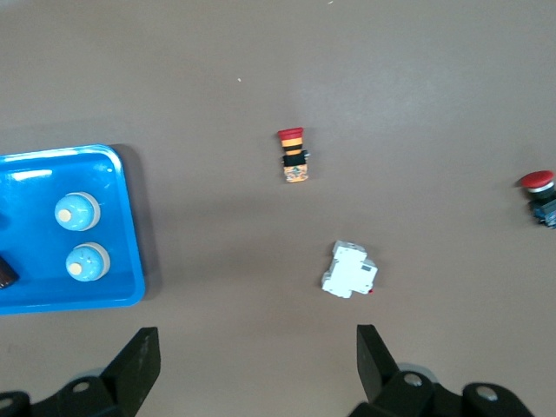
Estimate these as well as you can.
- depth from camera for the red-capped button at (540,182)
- approx. 459 millimeters
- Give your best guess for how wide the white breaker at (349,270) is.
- approx. 68 millimeters
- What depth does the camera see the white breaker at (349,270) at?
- approx. 503 millimeters
